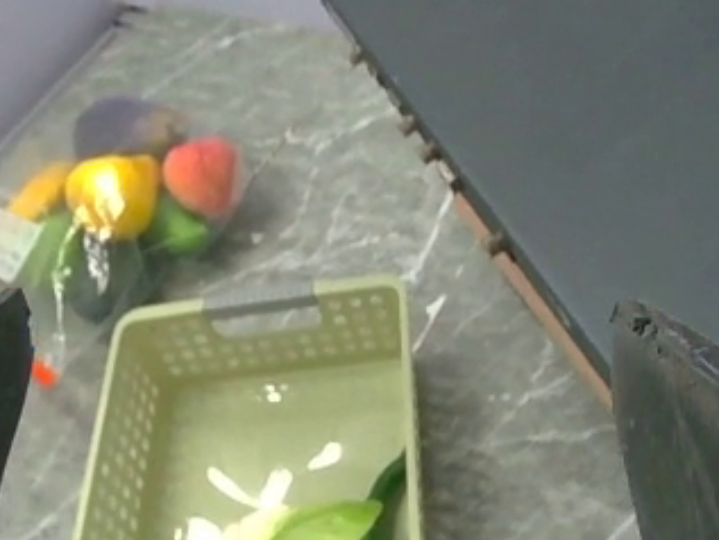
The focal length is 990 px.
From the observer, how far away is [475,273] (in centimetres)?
76.9

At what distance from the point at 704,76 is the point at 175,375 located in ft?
1.513

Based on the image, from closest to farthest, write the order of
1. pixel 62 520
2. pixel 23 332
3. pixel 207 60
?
pixel 23 332 → pixel 62 520 → pixel 207 60

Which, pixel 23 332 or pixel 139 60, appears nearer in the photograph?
pixel 23 332

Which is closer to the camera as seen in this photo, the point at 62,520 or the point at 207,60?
the point at 62,520

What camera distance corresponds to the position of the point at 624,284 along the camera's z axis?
1.215 feet

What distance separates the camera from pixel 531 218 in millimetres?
402

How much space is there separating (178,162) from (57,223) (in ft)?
0.389

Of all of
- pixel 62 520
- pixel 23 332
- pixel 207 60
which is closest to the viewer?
pixel 23 332

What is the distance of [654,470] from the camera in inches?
4.99

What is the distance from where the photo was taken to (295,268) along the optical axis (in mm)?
811

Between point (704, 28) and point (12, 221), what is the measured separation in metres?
0.659

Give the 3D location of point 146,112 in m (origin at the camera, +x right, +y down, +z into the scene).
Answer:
(-0.201, -0.149, 0.916)

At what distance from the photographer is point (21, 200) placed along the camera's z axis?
88.9 cm

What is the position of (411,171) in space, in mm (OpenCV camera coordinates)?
(45, -87, 854)

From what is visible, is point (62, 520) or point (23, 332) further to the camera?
point (62, 520)

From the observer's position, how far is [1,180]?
0.968 meters

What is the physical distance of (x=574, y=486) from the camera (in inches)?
25.27

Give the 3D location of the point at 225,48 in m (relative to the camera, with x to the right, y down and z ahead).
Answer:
(-0.142, -0.234, 1.025)

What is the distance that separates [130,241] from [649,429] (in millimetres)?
700

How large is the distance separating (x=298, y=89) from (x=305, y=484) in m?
0.425

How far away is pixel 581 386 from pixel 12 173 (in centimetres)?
60.0

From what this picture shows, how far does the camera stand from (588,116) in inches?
16.63
